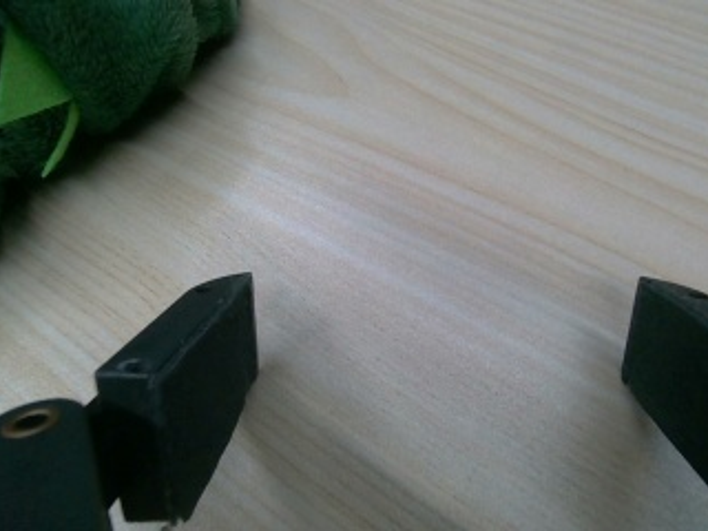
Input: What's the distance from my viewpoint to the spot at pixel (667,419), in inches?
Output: ~2.9 in
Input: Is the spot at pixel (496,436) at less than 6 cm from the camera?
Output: No
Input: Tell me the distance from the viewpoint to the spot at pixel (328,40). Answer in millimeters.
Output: ~158 mm
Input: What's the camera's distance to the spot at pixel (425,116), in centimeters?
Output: ~13.9 cm
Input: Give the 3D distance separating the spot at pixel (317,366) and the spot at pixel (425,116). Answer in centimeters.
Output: ~7.9 cm
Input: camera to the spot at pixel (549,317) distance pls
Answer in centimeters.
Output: ~10.6 cm
